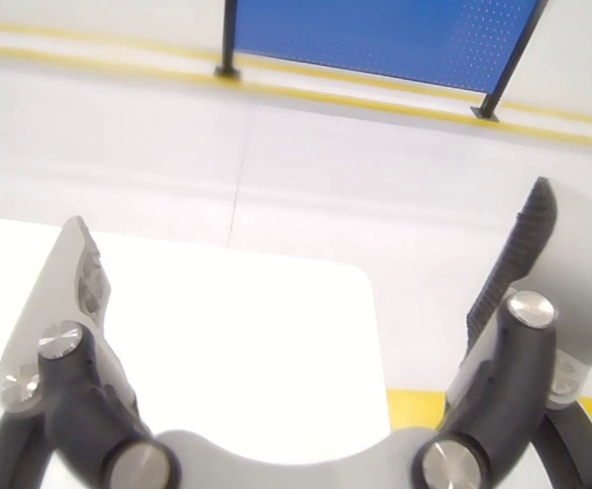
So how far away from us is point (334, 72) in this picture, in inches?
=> about 80.9 in
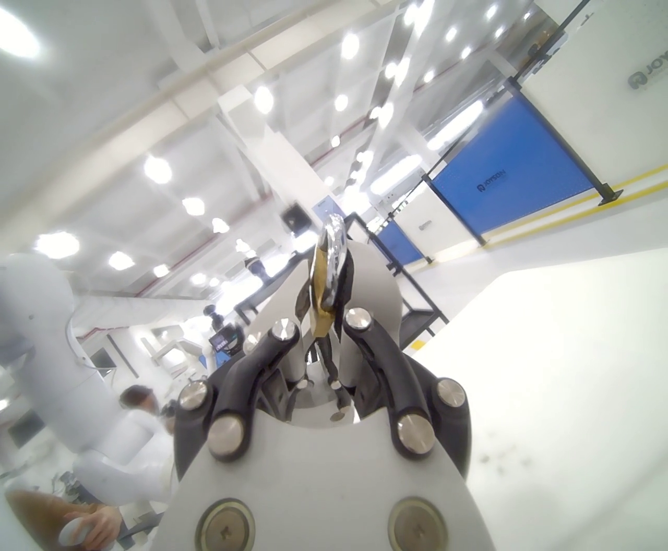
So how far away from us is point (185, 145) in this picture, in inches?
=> about 112.4 in
